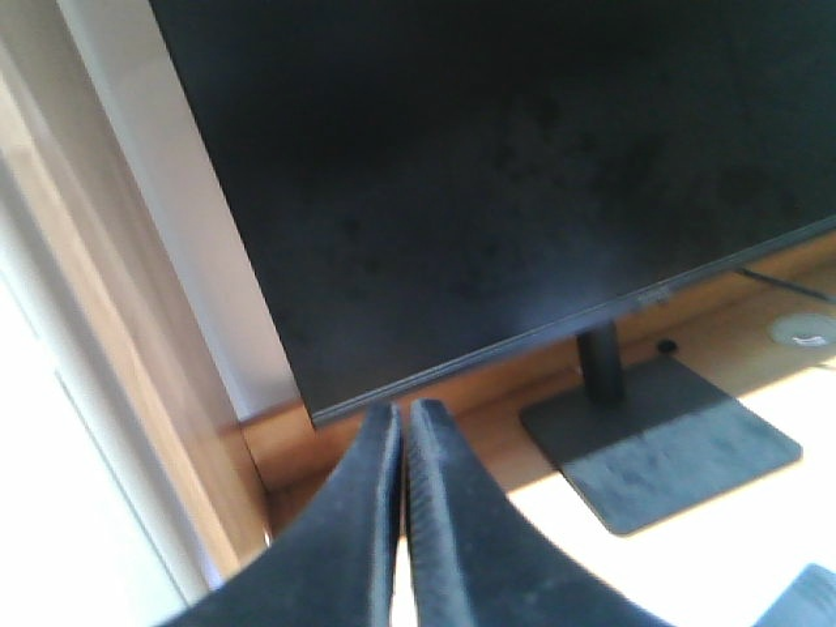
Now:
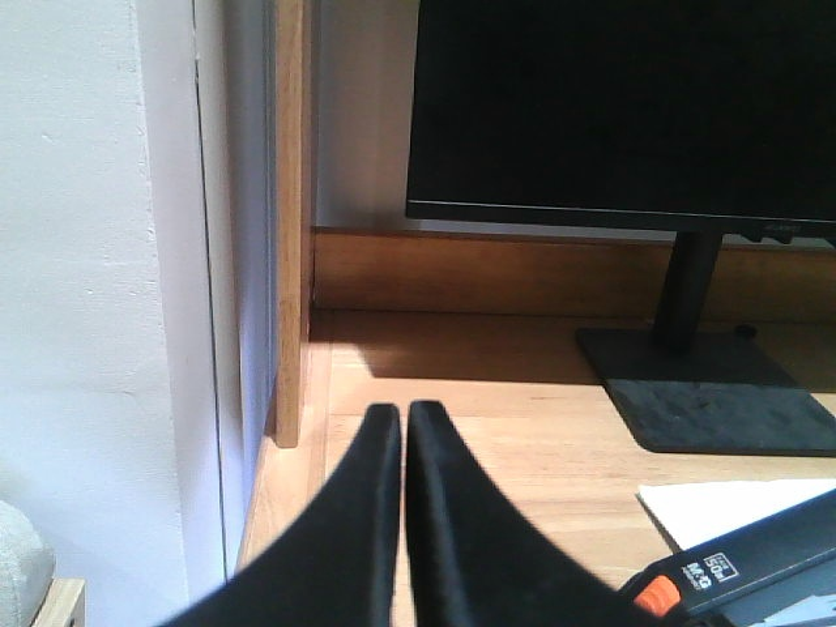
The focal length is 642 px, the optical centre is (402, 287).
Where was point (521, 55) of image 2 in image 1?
[358, 244]
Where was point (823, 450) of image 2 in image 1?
[771, 469]
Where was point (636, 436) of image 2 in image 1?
[606, 526]
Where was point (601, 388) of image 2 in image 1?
[560, 479]
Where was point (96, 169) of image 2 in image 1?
out of view
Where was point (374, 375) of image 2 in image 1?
hidden
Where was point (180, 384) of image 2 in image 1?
out of view
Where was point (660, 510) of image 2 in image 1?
[650, 608]
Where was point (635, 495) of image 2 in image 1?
hidden
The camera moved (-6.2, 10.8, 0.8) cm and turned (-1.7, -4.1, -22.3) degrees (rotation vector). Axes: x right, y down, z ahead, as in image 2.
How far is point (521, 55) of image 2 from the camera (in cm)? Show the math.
Match in image 1: (358, 244)
Lens distortion: small
With the camera's turn undone = (358, 244) rotated by (1.7, 4.1, 22.3) degrees = (426, 221)
Parallax in y = 221 - 55 = 166 px
Pixels from centre = 221 - 287 = -66 px
Depth = (focal length · move down - pixels from centre · move ahead) / parallax = (642 · 10.8 - (-66) · 0.8) / 166 = (6933.6 - (-52.8)) / 166 = 6986.4 / 166 = 42.1 cm
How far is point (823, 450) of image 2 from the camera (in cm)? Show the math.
Match in image 1: (771, 469)
Lens distortion: small
With the camera's turn undone = (771, 469) rotated by (1.7, 4.1, 22.3) degrees = (731, 594)
Parallax in y = 594 - 450 = 144 px
Pixels from centre = 594 - 287 = 307 px
Depth = (focal length · move down - pixels from centre · move ahead) / parallax = (642 · 10.8 - 307 · 0.8) / 144 = (6933.6 - 245.6) / 144 = 6688 / 144 = 46.4 cm
